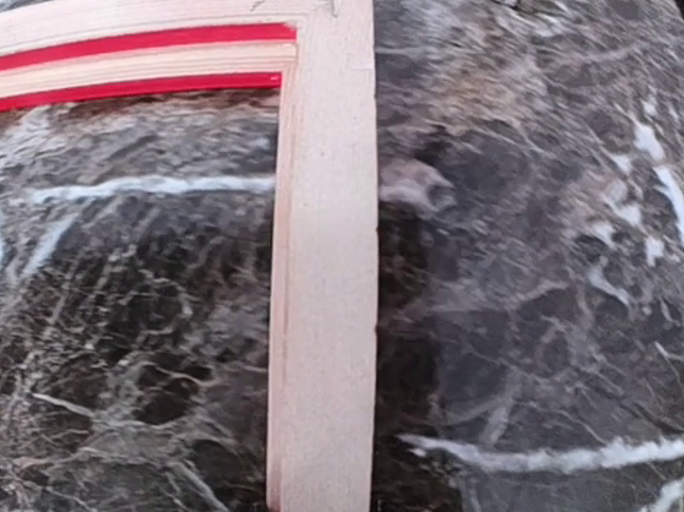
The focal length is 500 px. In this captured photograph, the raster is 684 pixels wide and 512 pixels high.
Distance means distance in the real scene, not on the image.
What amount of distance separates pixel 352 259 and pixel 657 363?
82mm

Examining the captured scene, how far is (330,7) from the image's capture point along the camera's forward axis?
4.03 inches

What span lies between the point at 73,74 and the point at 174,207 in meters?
0.05

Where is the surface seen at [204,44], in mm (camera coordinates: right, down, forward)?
(-32, -51, 107)

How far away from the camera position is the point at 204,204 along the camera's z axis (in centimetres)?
11.0

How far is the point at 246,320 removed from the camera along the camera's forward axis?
0.345 ft

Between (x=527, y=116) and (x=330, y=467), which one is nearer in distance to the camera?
(x=330, y=467)

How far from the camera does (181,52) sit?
0.11m

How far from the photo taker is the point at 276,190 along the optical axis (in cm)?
10.7

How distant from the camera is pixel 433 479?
0.10 meters

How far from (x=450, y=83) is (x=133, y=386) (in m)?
0.10

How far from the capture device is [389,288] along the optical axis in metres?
0.11

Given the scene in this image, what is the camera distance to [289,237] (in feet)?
0.31

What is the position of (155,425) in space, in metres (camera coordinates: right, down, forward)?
(-0.041, 0.038, 0.101)

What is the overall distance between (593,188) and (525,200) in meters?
0.02

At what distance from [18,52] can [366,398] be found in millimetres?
118

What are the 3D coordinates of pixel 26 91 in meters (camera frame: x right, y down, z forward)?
(-0.085, -0.046, 0.111)

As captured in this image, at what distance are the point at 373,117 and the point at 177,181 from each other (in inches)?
1.88

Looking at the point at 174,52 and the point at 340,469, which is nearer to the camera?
the point at 340,469

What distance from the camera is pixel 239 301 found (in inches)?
4.17
